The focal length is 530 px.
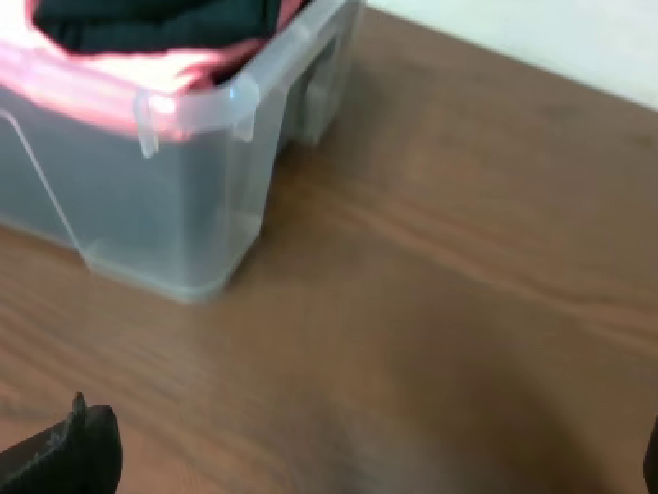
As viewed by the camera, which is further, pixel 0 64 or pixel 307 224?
pixel 307 224

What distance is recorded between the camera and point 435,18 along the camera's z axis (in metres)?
0.587

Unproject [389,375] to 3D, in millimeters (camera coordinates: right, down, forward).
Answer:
(33, 69, 282)

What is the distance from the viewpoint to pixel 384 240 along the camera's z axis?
1.158 ft

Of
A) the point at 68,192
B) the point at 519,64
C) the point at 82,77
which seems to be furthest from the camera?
the point at 519,64

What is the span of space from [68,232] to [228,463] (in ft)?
0.494

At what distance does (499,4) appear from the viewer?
0.546 metres

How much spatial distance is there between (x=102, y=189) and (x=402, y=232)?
7.39 inches

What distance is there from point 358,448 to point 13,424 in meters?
0.155

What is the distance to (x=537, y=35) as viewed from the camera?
547 millimetres

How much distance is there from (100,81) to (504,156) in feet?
1.072

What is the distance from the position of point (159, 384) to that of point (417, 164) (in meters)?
0.250

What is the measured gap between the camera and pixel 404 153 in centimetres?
42.4

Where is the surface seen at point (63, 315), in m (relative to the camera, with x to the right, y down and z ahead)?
(-0.137, 0.036, 0.291)

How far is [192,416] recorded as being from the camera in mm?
258

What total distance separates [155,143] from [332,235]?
158 mm

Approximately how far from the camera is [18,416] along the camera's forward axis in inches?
9.91

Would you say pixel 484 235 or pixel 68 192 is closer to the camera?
pixel 68 192

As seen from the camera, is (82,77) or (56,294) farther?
(56,294)

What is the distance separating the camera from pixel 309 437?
0.837ft

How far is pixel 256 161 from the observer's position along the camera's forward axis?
0.894 feet

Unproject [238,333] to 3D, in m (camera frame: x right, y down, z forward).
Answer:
(-0.048, 0.047, 0.292)

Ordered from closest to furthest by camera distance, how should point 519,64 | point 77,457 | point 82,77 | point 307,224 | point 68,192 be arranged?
point 77,457 < point 82,77 < point 68,192 < point 307,224 < point 519,64
